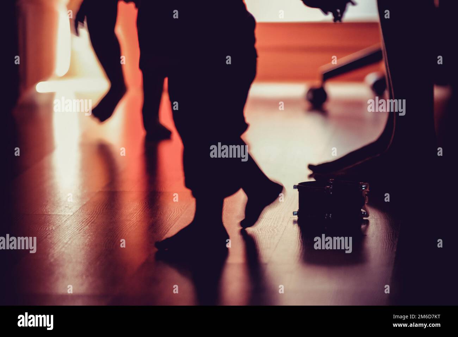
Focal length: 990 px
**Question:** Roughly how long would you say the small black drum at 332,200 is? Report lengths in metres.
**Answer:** Somewhere around 0.155 m.

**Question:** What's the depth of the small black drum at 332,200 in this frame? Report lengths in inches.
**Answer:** It's about 89.1 in away.

